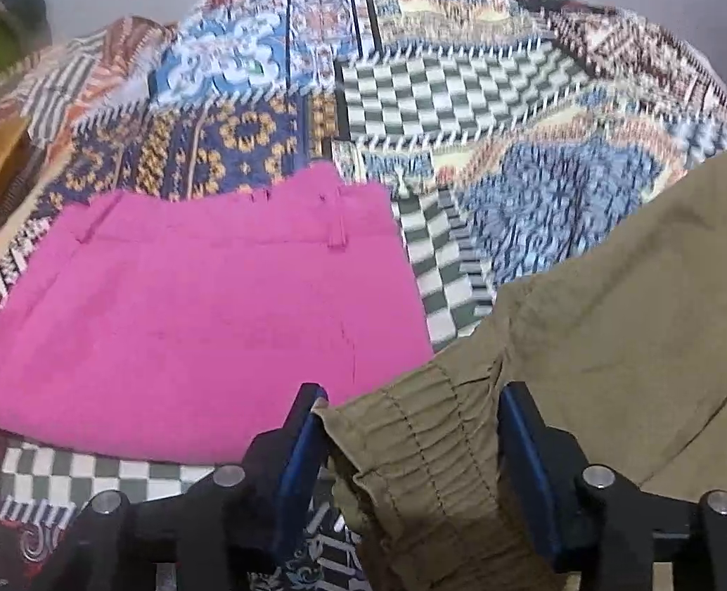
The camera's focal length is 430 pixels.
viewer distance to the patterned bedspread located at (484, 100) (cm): 33
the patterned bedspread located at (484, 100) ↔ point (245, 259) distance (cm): 25
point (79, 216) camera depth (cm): 24
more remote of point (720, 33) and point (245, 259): point (720, 33)
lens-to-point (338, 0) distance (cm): 37
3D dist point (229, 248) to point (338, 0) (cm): 31
